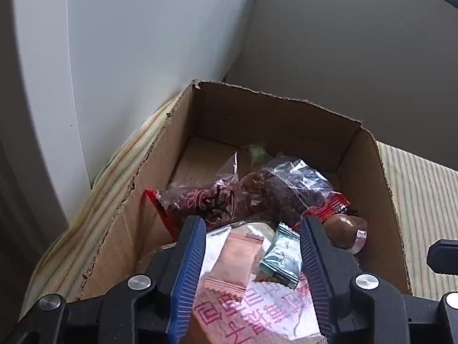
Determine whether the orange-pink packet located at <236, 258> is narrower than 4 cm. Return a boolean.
true

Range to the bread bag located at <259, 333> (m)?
about 0.130 m

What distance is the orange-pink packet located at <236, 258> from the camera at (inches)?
about 6.5 in

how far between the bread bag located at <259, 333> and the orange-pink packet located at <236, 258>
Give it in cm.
about 4.7 cm

